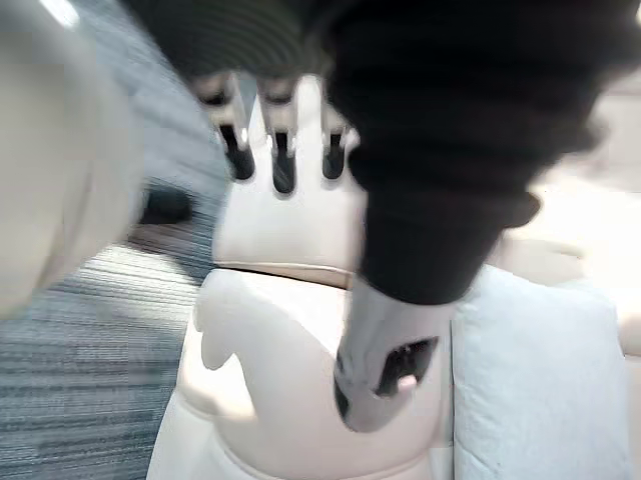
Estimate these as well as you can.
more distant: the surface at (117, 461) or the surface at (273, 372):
The surface at (117, 461).
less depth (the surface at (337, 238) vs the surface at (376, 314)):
The surface at (376, 314).
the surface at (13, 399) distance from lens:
42 cm.
